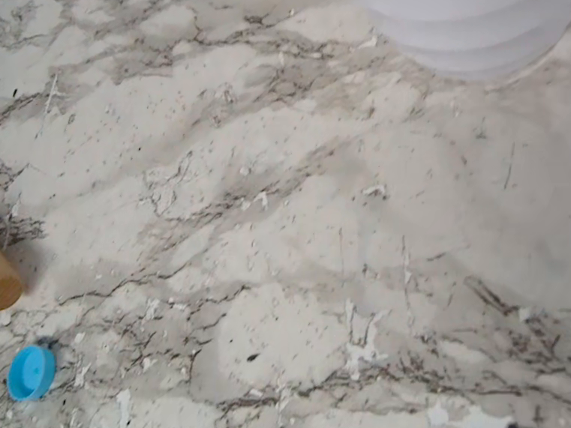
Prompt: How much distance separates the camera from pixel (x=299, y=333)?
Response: I'd estimate 23.6 cm.

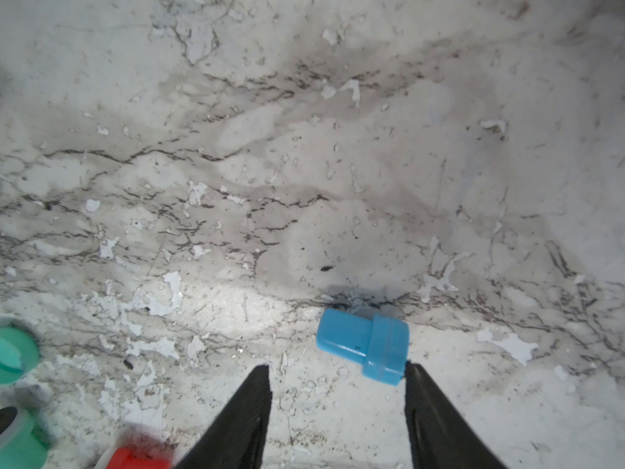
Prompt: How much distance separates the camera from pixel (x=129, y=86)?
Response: I'd estimate 11.3 cm.

